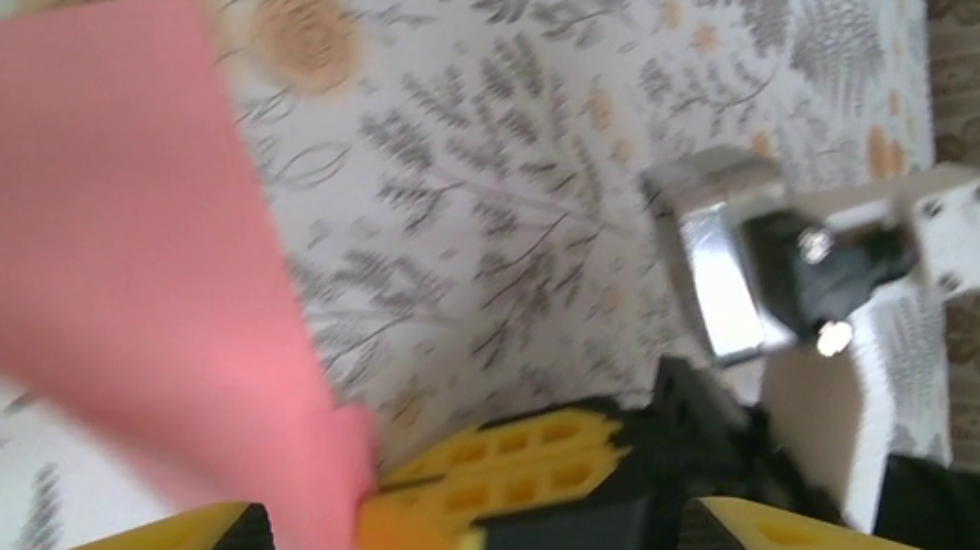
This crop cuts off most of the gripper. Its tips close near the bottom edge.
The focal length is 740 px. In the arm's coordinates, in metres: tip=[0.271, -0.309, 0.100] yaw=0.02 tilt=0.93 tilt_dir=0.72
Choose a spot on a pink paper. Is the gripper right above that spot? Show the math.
Pink paper: pixel (65, 228)
Where the gripper would land: (188, 456)
Offset right in the picture ~ -0.026 m
Offset up in the picture ~ 0.046 m
Picture right, in the arm's axes = (cos(yaw), sin(yaw)) = (cos(0.02), sin(0.02)) = (1.000, 0.020)
Picture up, in the arm's axes = (-sin(yaw), cos(yaw)) = (-0.020, 1.000)
Move = offset right * picture right + offset up * picture up = -0.026 * (1.000, 0.020) + 0.046 * (-0.020, 1.000) = (-0.027, 0.045) m
New position = tip + move = (0.271, -0.309) + (-0.027, 0.045) = (0.244, -0.264) m
Length of the move = sqrt((-0.027)**2 + 0.045**2) = 0.052 m
Lined up (within 0.02 m)? 0.052 >= 0.02, so no
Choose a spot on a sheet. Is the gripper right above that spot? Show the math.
Sheet: pixel (483, 12)
Where the gripper would land: (188, 456)
Offset right in the picture ~ 0.087 m
Offset up in the picture ~ 0.120 m
Picture right, in the arm's axes = (cos(yaw), sin(yaw)) = (cos(0.02), sin(0.02)) = (1.000, 0.020)
Picture up, in the arm's axes = (-sin(yaw), cos(yaw)) = (-0.020, 1.000)
Move = offset right * picture right + offset up * picture up = 0.087 * (1.000, 0.020) + 0.120 * (-0.020, 1.000) = (0.085, 0.122) m
New position = tip + move = (0.271, -0.309) + (0.085, 0.122) = (0.356, -0.187) m
Length of the move = sqrt(0.085**2 + 0.122**2) = 0.149 m
Lined up (within 0.02 m)? 0.149 >= 0.02, so no
